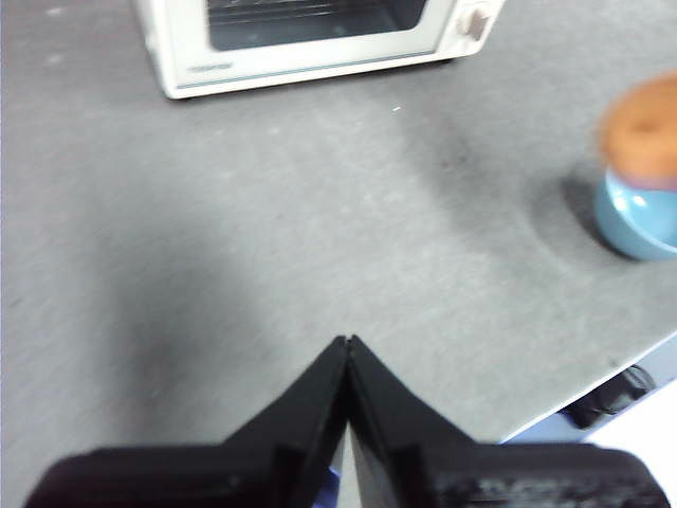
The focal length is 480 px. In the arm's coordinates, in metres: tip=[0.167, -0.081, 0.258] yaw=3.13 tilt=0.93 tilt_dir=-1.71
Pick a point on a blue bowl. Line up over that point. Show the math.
Blue bowl: pixel (636, 228)
Going straight down, the gripper lands at: (288, 488)
Offset right in the image ≈ 0.309 m
Offset up in the image ≈ 0.218 m
Image right, in the arm's axes = (cos(yaw), sin(yaw)) = (cos(3.13), sin(3.13)) = (-1.000, 0.012)
Image up, in the arm's axes = (-sin(yaw), cos(yaw)) = (-0.012, -1.000)
Move = offset right × image right + offset up × image up = 0.309 × (-1.000, 0.012) + 0.218 × (-0.012, -1.000) = (-0.312, -0.214) m
Target = tip + move = (0.167, -0.081) + (-0.312, -0.214) = (-0.145, -0.295) m
Length of the move = √((-0.312)² + (-0.214)²) = 0.378 m
Lined up to begin with (within 0.02 m)? 0.378 ≥ 0.02, so no
